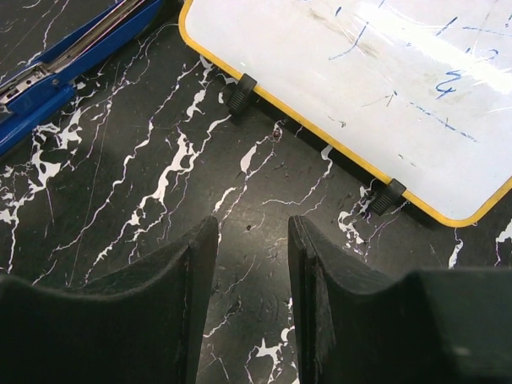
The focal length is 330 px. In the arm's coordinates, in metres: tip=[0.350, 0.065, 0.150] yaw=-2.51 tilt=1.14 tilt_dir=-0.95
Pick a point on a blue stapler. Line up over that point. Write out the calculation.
Blue stapler: at (42, 88)
Spot straight below the gripper: (253, 246)
Gap right in the image ≈ -0.181 m
Gap up in the image ≈ 0.131 m
Image right, in the arm's axes = (cos(yaw), sin(yaw)) = (cos(-2.51), sin(-2.51)) = (-0.807, -0.590)
Image up, in the arm's axes = (-sin(yaw), cos(yaw)) = (0.590, -0.807)
Move = gap right × image right + gap up × image up = -0.181 × (-0.807, -0.590) + 0.131 × (0.590, -0.807) = (0.223, 0.001) m
Goal = tip + move = (0.350, 0.065) + (0.223, 0.001) = (0.573, 0.066) m
Length of the move = √(0.223² + 0.001²) = 0.223 m
Lined up before the move (within 0.02 m)? 0.223 ≥ 0.02, so no
